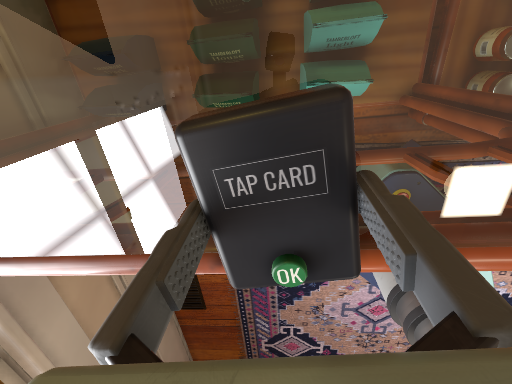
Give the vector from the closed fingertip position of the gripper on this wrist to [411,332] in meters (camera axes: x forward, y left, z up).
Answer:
(0.309, -0.270, -0.253)

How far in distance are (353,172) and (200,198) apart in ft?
0.228

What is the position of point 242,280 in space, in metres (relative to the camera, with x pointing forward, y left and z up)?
(0.137, 0.008, -0.050)

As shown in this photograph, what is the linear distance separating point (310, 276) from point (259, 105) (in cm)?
9.1

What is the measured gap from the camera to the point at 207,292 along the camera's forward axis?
124.8 centimetres

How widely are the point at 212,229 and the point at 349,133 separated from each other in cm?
7.7

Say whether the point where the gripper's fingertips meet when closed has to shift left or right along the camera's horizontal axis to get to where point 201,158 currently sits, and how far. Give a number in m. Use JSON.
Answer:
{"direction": "left", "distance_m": 0.036}

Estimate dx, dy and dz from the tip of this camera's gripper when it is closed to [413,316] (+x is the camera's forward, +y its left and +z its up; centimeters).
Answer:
(29.8, -26.6, -21.8)

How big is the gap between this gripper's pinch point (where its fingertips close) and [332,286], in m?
1.158

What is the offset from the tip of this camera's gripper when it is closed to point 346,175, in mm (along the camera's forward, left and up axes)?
(-31, -26, 9)

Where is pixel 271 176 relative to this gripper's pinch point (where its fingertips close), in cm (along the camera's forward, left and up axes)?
(-2.9, 0.6, 0.9)

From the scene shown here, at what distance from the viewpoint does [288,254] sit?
0.124 metres

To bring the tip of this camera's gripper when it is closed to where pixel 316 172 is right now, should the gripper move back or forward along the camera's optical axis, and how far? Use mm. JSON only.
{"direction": "back", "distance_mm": 31}

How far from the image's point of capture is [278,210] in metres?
0.114

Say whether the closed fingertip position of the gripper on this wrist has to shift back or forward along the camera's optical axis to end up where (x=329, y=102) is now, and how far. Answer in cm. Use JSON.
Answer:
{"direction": "back", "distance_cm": 4.4}

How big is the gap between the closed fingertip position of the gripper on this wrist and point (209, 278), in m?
1.171

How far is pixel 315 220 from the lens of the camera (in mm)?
115

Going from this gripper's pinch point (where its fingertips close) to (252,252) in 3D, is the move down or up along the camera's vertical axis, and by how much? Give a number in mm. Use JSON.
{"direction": "down", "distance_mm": 29}

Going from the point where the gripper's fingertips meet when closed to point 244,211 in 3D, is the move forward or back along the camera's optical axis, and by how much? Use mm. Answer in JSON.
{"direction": "back", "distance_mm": 19}

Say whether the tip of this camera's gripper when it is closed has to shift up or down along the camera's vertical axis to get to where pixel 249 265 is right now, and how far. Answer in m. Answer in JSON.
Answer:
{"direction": "down", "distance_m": 0.037}
